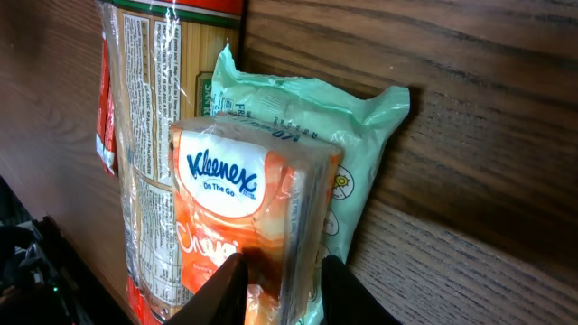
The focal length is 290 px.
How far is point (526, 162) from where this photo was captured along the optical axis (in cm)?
8.3

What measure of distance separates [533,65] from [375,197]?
62mm

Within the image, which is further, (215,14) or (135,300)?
(135,300)

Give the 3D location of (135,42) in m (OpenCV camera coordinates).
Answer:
(-0.065, -0.050, 0.124)

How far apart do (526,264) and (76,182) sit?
0.392 m

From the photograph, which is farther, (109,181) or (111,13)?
(109,181)

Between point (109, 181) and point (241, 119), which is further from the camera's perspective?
point (109, 181)

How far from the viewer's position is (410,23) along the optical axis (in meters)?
0.093

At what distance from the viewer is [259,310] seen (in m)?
0.096

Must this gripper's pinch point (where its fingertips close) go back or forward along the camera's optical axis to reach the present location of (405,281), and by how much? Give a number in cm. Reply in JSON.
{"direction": "forward", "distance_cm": 2.0}

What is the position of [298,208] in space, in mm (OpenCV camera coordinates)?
(3, 13, 80)

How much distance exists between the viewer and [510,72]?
81mm

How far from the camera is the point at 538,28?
7.6cm

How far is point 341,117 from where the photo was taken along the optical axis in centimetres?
9.5

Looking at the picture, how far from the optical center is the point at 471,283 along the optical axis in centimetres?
10.0

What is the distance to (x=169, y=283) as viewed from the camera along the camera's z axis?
17.0 cm

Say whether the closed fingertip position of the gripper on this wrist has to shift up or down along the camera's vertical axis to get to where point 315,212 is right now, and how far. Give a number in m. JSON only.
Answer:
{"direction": "up", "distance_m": 0.019}

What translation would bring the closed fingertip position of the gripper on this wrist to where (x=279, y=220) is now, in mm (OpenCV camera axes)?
(-2, -18, -13)

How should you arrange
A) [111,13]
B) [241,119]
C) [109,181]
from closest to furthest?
[241,119] < [111,13] < [109,181]

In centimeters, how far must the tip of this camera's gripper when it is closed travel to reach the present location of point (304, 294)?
1.6

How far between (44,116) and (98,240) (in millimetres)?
161

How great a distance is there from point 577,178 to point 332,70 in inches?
3.13

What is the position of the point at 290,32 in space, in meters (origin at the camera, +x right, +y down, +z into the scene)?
(0.002, -0.052, 0.120)

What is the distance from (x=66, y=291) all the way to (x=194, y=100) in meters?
0.366

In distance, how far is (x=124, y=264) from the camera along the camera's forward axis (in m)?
0.297

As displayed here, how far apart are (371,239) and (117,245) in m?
0.276

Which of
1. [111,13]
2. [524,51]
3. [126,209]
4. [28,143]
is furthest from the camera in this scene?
[28,143]
